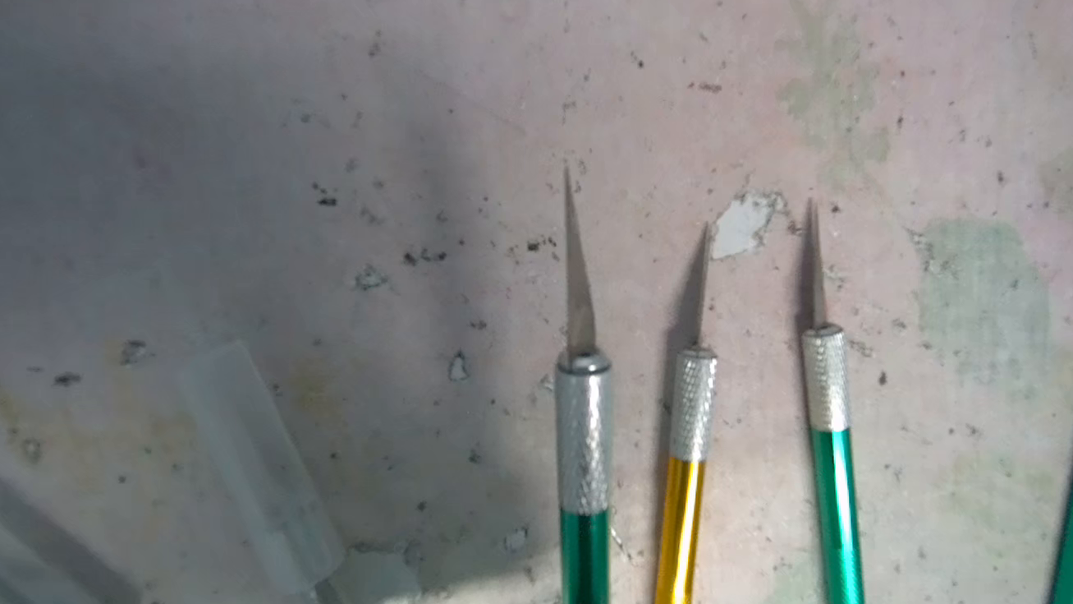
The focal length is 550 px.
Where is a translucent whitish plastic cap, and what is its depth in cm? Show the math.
Pixel: (229, 399)
Edges: (206, 354), (314, 583)
Apparent size = sqrt((314 - 206)^2 + (583 - 354)^2) = 253 px
True size ≈ 4.1 cm
Depth = focal length * true size / apparent size = 550 * 4.1 / 253 = 8.9 cm
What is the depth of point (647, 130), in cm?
10.0
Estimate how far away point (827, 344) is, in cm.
11.0
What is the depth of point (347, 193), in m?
0.091
